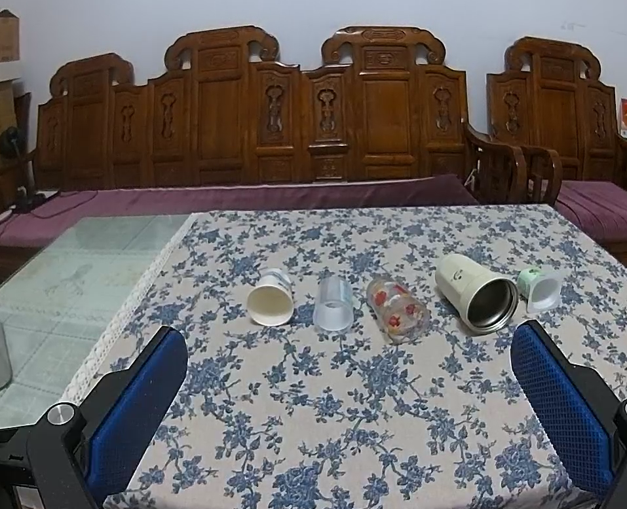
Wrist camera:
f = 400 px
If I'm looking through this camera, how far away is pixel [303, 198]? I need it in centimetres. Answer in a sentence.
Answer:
Pixel [303, 198] lies at roughly 145.5cm from the camera.
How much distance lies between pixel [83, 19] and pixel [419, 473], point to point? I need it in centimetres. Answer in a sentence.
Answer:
The actual distance between pixel [83, 19] and pixel [419, 473] is close to 219.0cm.
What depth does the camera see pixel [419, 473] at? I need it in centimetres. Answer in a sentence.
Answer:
Looking through the camera, pixel [419, 473] is about 36.1cm away.
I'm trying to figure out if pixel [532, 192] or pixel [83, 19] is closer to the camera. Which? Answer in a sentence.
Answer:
In the comparison between pixel [532, 192] and pixel [83, 19], the closer to the camera is pixel [532, 192].
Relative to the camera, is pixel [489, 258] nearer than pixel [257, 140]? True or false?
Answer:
True.
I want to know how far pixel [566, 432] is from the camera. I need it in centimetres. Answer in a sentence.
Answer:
Along the camera's viewing axis, pixel [566, 432] is 7.6cm out.
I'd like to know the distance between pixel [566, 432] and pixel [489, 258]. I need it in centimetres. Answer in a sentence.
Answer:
Pixel [489, 258] lies at a distance from pixel [566, 432] of about 74.2cm.
